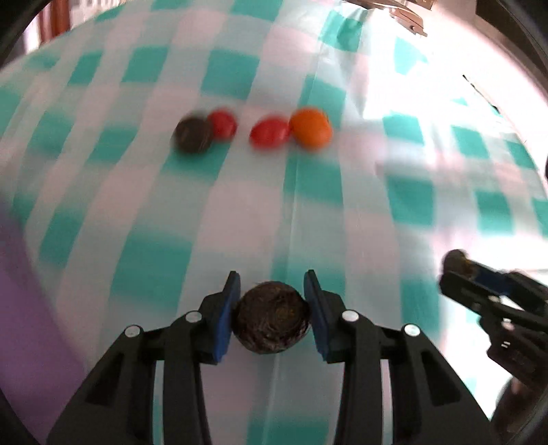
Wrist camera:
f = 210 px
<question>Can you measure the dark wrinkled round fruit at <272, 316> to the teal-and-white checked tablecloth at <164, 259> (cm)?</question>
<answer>7.8 centimetres</answer>
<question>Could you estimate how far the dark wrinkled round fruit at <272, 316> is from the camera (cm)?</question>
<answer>9.0 centimetres</answer>
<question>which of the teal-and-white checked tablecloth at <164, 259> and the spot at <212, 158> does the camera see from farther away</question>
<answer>the spot at <212, 158></answer>
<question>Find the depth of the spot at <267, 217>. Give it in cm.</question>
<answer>14.8 centimetres</answer>
